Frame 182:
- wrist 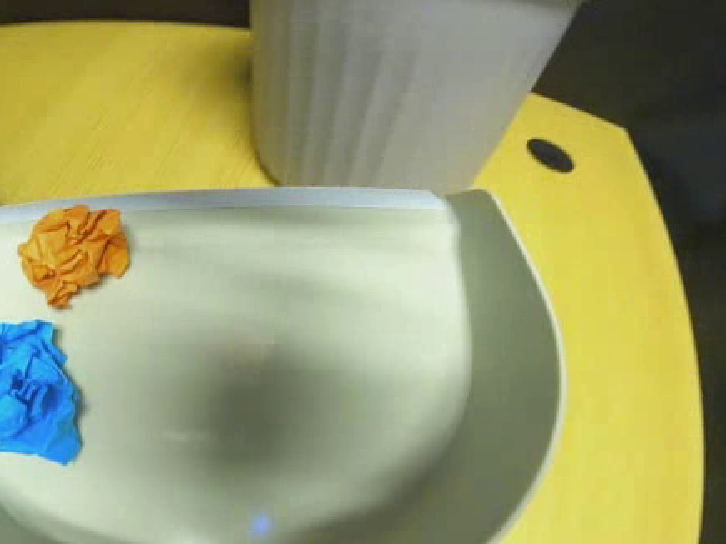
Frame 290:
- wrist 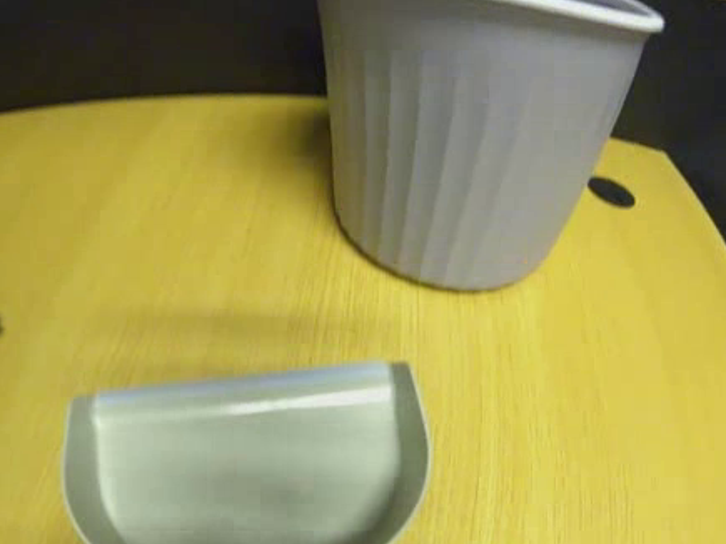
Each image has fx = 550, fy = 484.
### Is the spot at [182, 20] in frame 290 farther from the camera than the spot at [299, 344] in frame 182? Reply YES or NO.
YES

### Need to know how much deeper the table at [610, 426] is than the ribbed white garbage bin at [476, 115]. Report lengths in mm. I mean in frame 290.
42 mm

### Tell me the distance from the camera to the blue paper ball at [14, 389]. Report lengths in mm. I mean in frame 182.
139 mm

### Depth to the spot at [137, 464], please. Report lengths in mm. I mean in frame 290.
257 mm

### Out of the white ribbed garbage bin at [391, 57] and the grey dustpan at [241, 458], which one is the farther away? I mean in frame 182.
the white ribbed garbage bin

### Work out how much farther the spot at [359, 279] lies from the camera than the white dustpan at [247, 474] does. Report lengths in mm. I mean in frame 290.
129 mm

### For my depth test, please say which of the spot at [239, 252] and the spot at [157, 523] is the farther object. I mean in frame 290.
the spot at [239, 252]

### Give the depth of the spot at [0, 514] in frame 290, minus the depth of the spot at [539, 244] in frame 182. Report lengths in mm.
-209 mm

